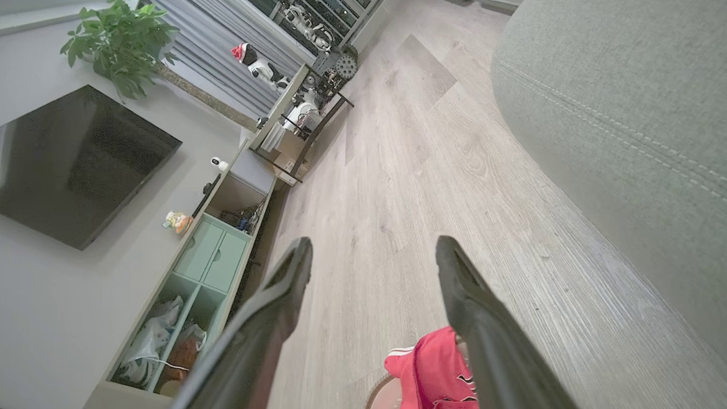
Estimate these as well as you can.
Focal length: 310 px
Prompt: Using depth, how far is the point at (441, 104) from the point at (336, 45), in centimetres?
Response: around 245.9 cm

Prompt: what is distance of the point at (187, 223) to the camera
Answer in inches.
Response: around 80.6 in

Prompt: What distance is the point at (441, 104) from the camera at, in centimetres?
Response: around 125.1 cm

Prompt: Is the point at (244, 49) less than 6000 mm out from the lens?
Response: yes

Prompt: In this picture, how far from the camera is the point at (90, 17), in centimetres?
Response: around 283.5 cm

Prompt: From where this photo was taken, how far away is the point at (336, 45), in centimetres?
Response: around 326.0 cm

